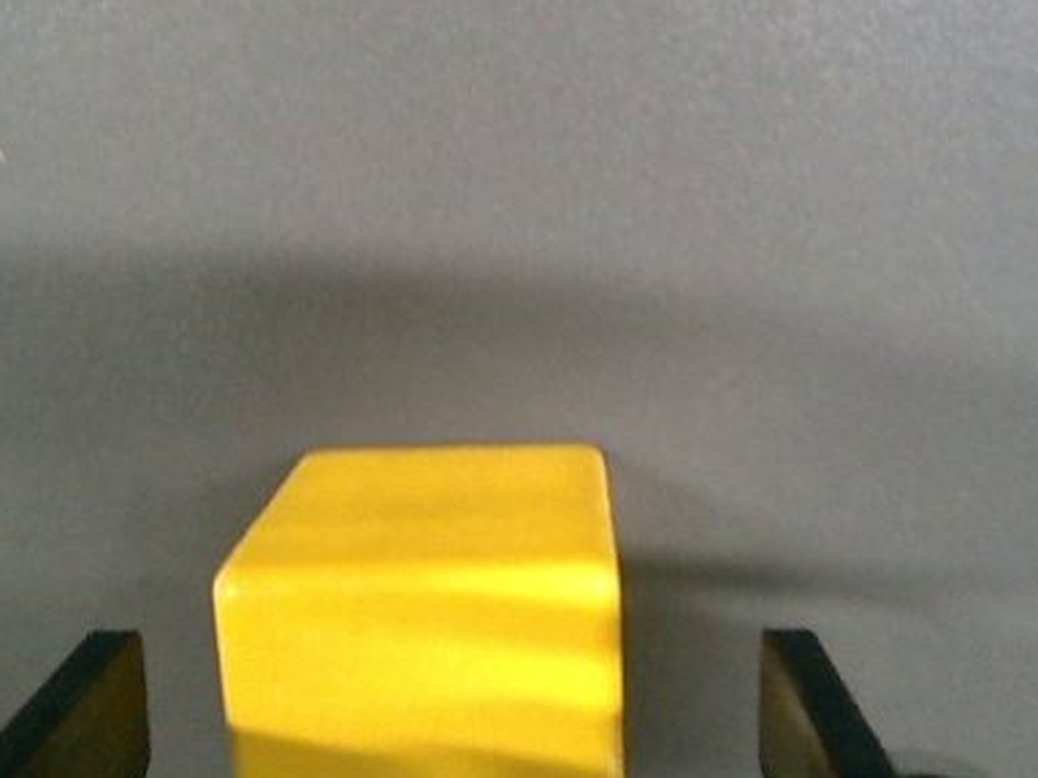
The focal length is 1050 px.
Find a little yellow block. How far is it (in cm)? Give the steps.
Location: (418, 605)
Opposite edges: (224, 690), (623, 683)
Apparent size = sqrt((623 - 224)**2 + (690 - 683)**2) = 399 px
True size ~ 4.4 cm
Depth = focal length * true size / apparent size = 1050 * 4.4 / 399 = 11.6 cm
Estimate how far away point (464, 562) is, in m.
0.12
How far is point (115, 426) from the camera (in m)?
0.17
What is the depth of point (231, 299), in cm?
16.8
